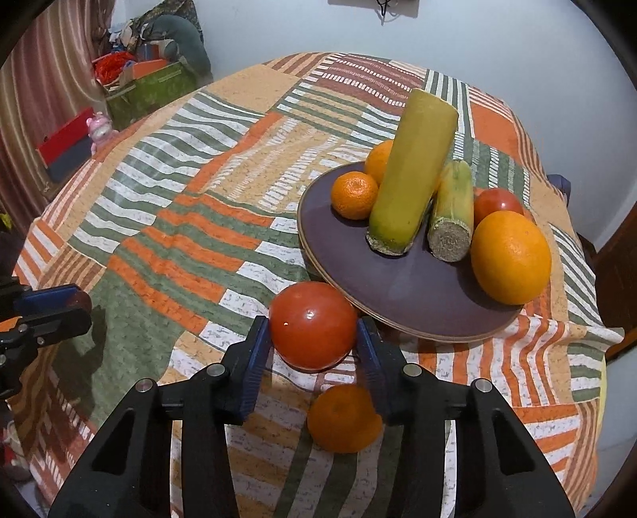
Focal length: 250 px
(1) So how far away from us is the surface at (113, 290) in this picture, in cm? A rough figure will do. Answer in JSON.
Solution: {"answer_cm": 14}
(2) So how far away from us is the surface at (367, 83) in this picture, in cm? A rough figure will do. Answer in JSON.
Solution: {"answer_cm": 34}
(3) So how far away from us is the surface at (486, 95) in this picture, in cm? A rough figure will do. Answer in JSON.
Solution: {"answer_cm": 37}
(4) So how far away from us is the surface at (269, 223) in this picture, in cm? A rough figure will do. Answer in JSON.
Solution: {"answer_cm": 19}
